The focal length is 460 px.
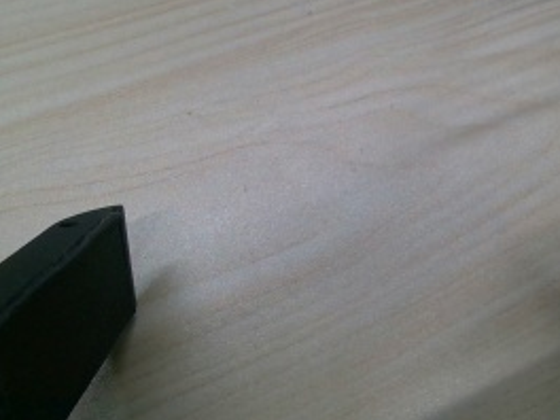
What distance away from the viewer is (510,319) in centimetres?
9.6

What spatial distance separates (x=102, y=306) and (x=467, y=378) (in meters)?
0.071

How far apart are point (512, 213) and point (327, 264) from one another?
46 millimetres

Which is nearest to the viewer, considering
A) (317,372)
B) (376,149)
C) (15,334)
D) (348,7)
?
(15,334)

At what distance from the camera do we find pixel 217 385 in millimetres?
95

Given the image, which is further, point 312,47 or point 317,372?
point 312,47

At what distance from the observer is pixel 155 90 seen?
129mm

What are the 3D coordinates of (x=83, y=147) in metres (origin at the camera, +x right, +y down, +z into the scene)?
(-0.051, -0.016, 0.122)

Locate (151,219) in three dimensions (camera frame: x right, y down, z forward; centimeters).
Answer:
(-3.0, 0.2, 11.2)

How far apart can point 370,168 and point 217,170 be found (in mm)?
38

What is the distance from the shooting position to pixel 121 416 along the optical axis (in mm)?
94

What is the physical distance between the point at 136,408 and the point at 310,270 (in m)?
0.045

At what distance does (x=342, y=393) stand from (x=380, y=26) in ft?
0.336

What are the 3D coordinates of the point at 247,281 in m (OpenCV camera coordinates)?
(-0.007, 0.016, 0.104)

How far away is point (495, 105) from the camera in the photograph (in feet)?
0.393

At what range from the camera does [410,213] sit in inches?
4.26

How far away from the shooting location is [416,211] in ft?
0.355

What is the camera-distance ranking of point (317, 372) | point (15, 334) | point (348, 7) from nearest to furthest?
point (15, 334) < point (317, 372) < point (348, 7)

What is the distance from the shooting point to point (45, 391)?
0.068 meters

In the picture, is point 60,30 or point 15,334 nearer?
point 15,334

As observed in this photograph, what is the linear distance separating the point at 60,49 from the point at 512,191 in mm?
131

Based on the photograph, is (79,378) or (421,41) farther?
(421,41)

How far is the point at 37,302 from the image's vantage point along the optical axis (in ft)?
0.218
